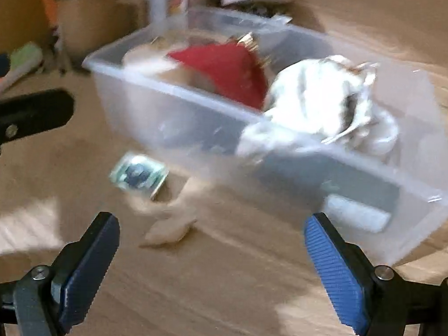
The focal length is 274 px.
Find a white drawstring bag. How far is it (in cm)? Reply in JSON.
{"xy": [329, 99], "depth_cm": 15.5}
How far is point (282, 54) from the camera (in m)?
0.268
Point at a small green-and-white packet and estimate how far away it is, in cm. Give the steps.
Position in the image: (139, 174)
Endpoints: (130, 193), (148, 156)
Span in the image = sqrt((148 - 130)^2 + (193 - 156)^2) = 41 px
Real span: about 3.0 cm
Depth = focal length * real span / span in the image = 274 * 3.0 / 41 = 20.0 cm
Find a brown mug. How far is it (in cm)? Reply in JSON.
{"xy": [95, 15], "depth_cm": 25.9}
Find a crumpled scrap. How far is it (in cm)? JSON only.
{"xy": [170, 228], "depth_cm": 15.7}
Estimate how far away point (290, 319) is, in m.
0.126
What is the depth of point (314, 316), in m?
0.126
